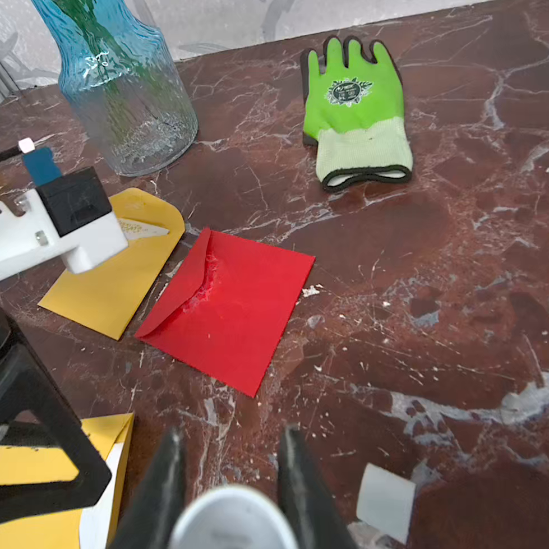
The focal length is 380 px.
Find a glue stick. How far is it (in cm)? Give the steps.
Pixel: (230, 524)
Endpoints: (175, 522), (288, 522)
Size in the image = 288 - 175 = 113 px
Real size ~ 1.9 cm
Depth = focal length * real size / size in the image = 380 * 1.9 / 113 = 6.4 cm
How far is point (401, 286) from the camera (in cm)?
26.1
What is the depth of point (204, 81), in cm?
55.4
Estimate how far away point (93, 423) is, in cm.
26.6
